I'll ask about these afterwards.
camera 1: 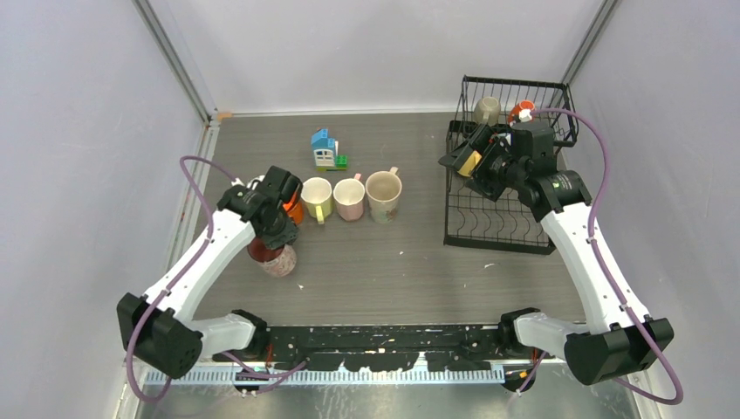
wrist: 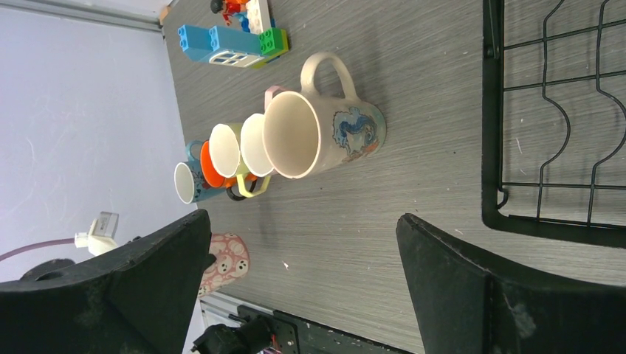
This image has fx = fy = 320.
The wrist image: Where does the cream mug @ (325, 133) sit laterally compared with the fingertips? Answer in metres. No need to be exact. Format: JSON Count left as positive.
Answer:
{"left_m": -0.02}
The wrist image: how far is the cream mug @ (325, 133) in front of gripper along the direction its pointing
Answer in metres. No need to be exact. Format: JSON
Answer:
{"estimate_m": 0.16}
